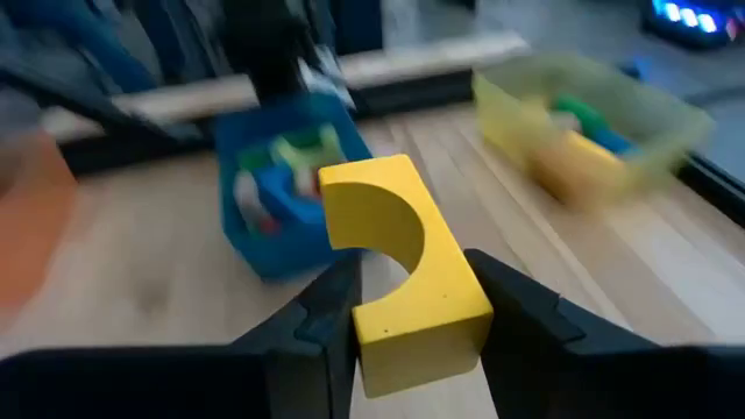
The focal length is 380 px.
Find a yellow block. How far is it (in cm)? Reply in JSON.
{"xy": [423, 327], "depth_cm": 7.8}
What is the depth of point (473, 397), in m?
0.239
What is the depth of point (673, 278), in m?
0.287
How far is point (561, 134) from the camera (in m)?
0.330
